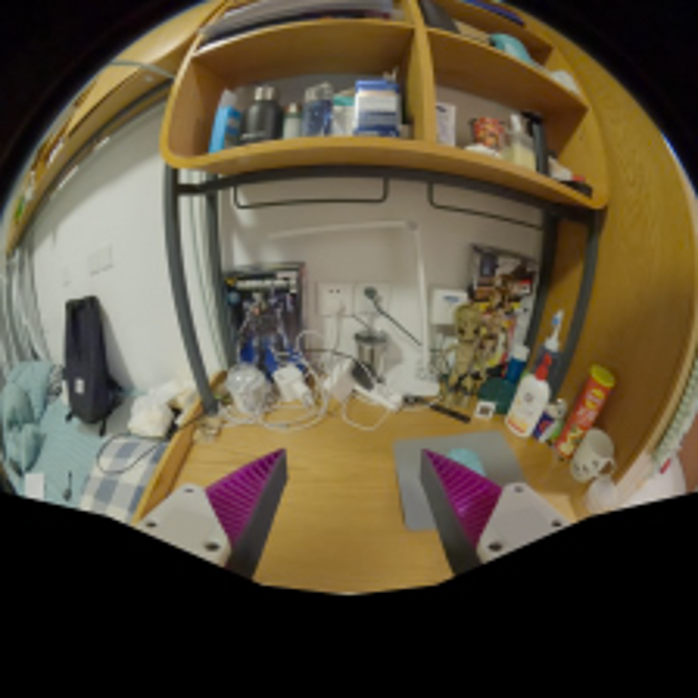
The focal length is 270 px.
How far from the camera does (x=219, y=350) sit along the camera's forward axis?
73.1 centimetres

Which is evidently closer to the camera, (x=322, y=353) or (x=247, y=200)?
(x=247, y=200)

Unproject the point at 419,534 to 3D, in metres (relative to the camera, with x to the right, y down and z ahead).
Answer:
(0.111, 0.299, 0.351)

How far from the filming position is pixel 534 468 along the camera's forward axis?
0.431 meters

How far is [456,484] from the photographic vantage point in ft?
0.361

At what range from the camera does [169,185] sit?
0.344 m

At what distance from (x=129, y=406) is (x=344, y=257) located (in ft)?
3.139

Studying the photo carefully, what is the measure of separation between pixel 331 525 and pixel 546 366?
495 mm

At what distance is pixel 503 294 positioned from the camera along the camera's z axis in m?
0.597

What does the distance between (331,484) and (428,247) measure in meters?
0.570

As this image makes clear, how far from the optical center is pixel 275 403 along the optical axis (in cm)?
64.3

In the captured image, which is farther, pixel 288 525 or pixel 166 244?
pixel 166 244

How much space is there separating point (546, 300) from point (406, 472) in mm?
608

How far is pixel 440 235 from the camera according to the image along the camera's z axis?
23.84 inches

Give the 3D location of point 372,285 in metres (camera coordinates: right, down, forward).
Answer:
(0.057, -0.158, 0.670)

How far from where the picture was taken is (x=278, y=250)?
632 millimetres

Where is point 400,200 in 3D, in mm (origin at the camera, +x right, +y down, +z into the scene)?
(119, -346, 568)

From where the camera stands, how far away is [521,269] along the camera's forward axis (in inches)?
22.07

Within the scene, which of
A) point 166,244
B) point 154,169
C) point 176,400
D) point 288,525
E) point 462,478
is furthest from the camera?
point 176,400

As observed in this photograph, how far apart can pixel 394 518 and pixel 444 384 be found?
36.6cm

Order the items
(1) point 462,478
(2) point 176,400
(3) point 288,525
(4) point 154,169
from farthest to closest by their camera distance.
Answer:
(2) point 176,400 → (4) point 154,169 → (3) point 288,525 → (1) point 462,478

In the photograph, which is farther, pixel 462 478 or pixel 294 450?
pixel 294 450

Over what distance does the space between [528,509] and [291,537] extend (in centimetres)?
39.8
